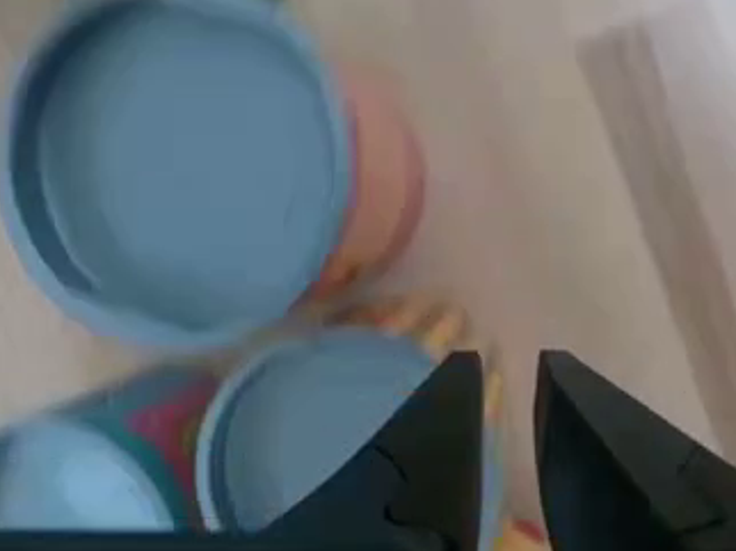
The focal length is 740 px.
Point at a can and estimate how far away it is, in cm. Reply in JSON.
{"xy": [204, 197], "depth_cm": 14.1}
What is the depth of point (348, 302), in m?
0.23
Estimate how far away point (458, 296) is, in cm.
24.5
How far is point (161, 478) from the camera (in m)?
0.17
